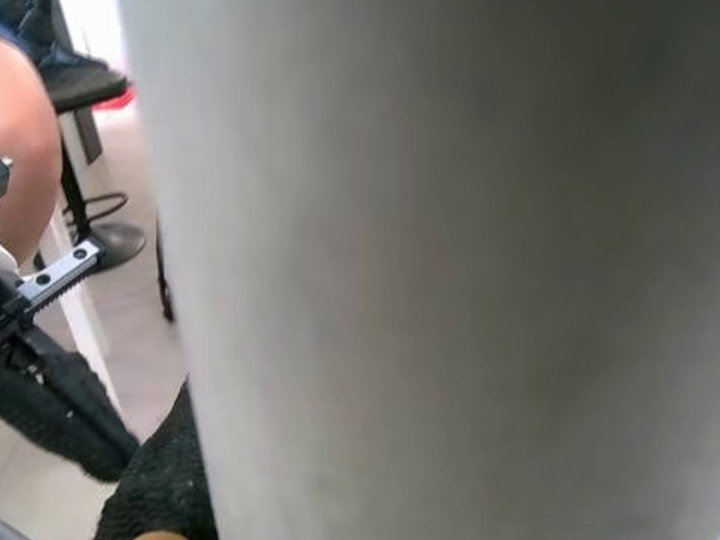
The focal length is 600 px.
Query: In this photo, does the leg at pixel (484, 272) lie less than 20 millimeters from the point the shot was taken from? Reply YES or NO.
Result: NO
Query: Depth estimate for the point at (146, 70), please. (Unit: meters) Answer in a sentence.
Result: In camera coordinates, the point at (146, 70) has a depth of 0.052 meters.
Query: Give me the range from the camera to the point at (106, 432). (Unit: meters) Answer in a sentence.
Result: The range from the camera to the point at (106, 432) is 0.244 meters.
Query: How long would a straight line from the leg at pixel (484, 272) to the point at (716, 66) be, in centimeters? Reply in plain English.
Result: Straight-line distance, the leg at pixel (484, 272) to the point at (716, 66): 2.2 centimeters.
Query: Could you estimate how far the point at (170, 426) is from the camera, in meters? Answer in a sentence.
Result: From where the picture was taken, the point at (170, 426) is about 0.071 meters away.
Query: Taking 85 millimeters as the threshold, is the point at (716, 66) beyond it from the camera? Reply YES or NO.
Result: NO
